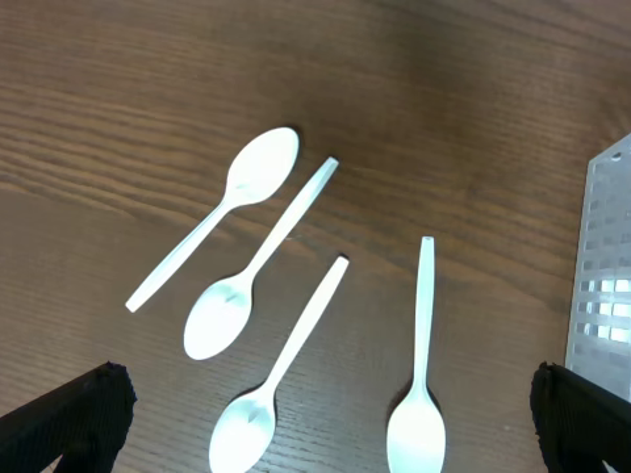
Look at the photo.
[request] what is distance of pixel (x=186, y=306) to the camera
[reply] about 11.8 inches
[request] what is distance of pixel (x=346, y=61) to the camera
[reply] about 12.4 inches
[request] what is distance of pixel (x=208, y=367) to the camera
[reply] about 11.6 inches
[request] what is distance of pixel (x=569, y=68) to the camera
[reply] about 12.0 inches
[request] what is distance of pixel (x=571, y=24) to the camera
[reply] about 12.1 inches
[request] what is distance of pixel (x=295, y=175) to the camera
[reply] about 12.0 inches
